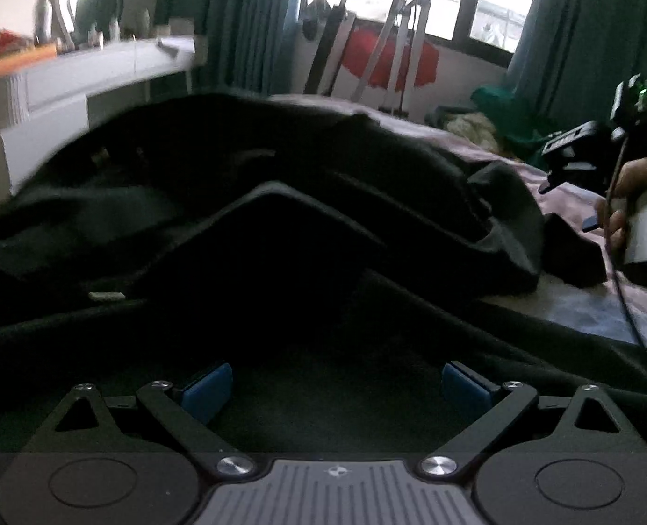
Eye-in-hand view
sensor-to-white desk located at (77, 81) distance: 79.8 centimetres
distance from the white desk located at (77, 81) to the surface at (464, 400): 126.4 centimetres
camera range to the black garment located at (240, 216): 19.6 centimetres
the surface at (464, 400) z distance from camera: 11.2 centimetres
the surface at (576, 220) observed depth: 47.6 centimetres
